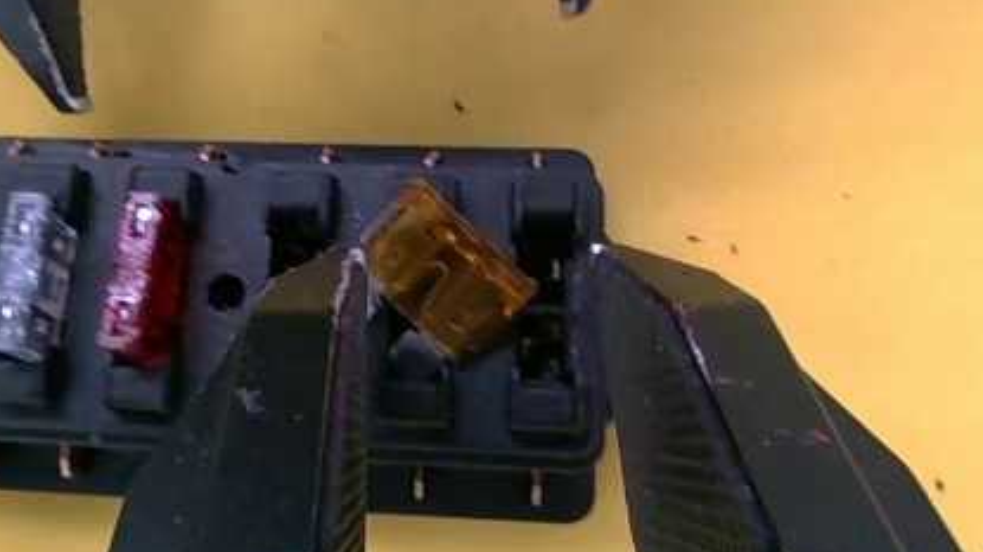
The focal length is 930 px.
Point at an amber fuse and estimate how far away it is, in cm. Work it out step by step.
Position in the image: (446, 268)
Opposite edges: (383, 221), (503, 333)
Size in pixels = sqrt((503 - 383)^2 + (333 - 221)^2) = 164 px
Actual size: about 2.0 cm
Distance from the camera = focal length * actual size / size in pixels = 930 * 2.0 / 164 = 11.3 cm
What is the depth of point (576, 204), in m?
0.115
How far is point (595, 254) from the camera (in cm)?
11.0
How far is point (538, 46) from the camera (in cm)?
14.8
